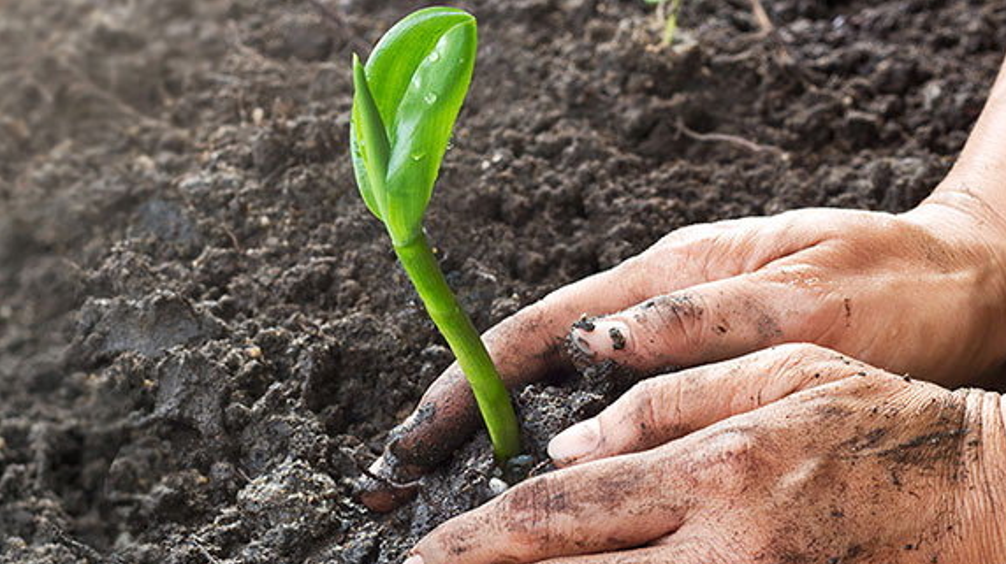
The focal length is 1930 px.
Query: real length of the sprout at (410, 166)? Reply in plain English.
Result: 11 centimeters, roughly.
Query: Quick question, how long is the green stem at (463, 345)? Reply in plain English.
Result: Best guess, 6 centimeters.
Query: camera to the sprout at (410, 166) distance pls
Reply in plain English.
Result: Around 47 centimeters.
